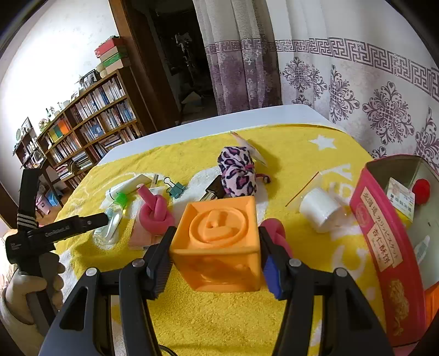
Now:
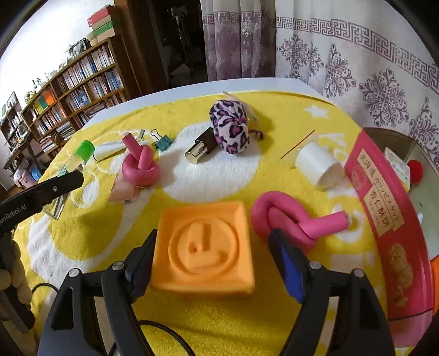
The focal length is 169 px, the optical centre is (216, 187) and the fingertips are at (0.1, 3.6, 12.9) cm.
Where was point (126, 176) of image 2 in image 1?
[143, 225]
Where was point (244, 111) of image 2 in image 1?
[250, 157]
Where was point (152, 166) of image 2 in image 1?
[167, 216]
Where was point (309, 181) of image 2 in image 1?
[313, 226]
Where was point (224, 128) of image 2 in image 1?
[231, 180]
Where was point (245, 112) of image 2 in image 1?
[252, 157]
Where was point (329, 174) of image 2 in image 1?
[332, 220]
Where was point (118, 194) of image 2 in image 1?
[137, 240]
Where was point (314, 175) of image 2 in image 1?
[317, 220]
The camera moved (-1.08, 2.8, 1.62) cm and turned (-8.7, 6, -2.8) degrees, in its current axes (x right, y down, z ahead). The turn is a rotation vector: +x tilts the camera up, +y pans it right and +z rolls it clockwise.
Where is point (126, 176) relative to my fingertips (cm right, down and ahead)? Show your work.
In image 1: (143, 225)
Lens distortion: too large to triangulate
Estimated depth ≈ 17.3 cm
Right of the camera ≈ -10.3 cm
Down from the camera ≈ -1.2 cm
From the fingertips = (right, down, depth) − fingertips = (-10.3, -1.2, 17.3) − (0.1, 3.6, 12.9) = (-10.4, -4.8, 4.4) cm
Is that point where the fingertips would close? no
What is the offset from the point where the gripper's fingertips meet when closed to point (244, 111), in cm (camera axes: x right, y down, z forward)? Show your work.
In image 1: (250, 157)
Lens distortion: too large to triangulate
Estimated depth ≈ 20.8 cm
Right of the camera ≈ 3.9 cm
Down from the camera ≈ -10.1 cm
From the fingertips = (right, down, depth) − fingertips = (3.9, -10.1, 20.8) − (0.1, 3.6, 12.9) = (3.8, -13.7, 7.9) cm
Is that point where the fingertips would close? no
